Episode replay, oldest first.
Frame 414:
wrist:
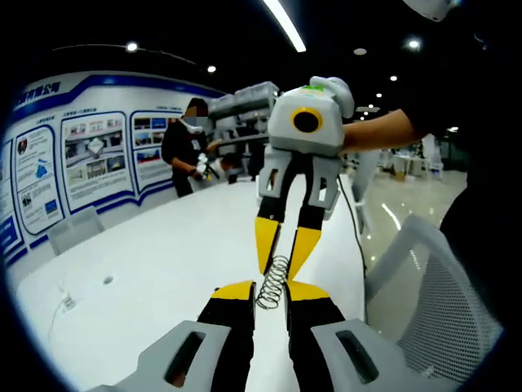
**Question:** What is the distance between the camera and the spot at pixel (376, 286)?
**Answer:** Looks like 25.9 cm.

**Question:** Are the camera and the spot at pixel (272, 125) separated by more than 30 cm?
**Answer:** No.

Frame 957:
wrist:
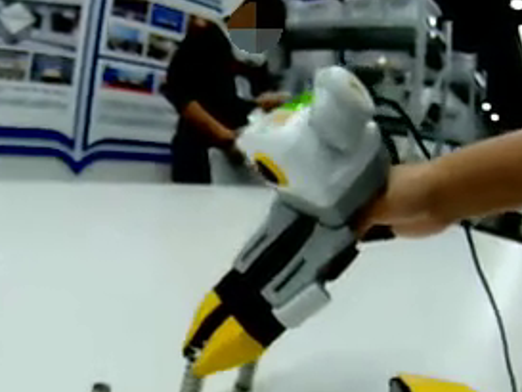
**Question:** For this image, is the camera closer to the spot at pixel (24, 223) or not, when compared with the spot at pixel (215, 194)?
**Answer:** Yes.

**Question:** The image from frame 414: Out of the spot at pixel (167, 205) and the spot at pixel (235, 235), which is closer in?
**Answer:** That's the spot at pixel (235, 235).

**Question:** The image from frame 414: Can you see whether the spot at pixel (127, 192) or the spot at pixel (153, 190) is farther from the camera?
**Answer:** The spot at pixel (153, 190) is deeper.

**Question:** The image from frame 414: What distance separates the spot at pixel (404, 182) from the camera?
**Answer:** 340.4 cm.

